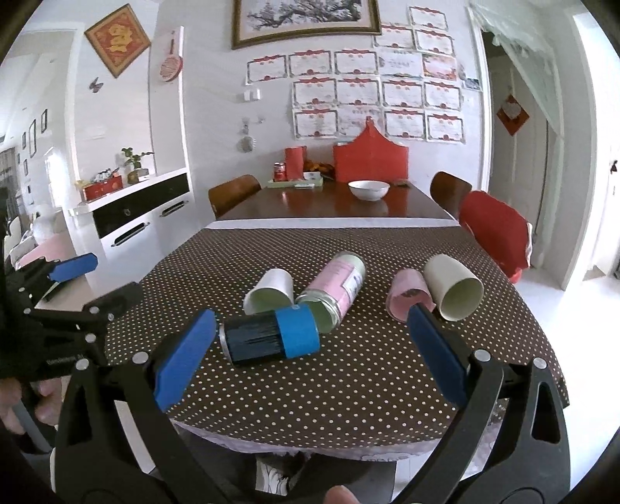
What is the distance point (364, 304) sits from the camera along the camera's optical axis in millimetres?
374

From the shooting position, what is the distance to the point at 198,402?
213 mm

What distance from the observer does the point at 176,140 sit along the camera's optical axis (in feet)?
4.81

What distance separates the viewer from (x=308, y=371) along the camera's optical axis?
0.862ft

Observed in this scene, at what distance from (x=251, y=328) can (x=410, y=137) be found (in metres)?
1.43

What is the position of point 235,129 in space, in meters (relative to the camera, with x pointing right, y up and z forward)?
(-0.506, 0.740, 1.419)

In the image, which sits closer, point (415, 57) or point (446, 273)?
point (446, 273)

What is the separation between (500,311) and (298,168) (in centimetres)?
122.3

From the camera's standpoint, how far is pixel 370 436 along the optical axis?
177mm

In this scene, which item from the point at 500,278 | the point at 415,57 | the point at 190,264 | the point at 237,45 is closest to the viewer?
the point at 500,278

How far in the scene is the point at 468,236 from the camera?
57.0 centimetres

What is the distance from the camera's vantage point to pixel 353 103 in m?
1.25

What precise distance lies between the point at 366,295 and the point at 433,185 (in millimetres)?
1079

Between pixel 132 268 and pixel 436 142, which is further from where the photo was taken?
pixel 436 142

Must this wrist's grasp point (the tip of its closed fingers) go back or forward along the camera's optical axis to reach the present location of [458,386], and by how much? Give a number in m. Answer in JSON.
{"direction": "back", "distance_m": 0.071}

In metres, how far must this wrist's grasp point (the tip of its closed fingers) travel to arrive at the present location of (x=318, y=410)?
0.17

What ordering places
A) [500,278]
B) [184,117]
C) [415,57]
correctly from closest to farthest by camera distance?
[500,278] → [415,57] → [184,117]

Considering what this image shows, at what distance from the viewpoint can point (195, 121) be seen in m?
1.42

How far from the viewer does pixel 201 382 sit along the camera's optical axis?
24.2 cm

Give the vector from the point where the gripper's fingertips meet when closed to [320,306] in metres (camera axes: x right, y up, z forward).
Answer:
(0.011, -0.050, 0.175)

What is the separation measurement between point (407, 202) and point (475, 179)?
88.3cm

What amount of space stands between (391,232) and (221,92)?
4.786 ft

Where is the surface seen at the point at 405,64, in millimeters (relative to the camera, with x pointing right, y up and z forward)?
(576, 1074, 1079)

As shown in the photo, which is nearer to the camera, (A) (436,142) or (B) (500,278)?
(B) (500,278)

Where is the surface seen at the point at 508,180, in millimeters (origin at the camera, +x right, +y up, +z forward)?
(1949, 593, 1701)

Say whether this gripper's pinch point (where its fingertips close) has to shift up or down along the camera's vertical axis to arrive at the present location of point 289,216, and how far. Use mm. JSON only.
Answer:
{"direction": "up", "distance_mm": 117}
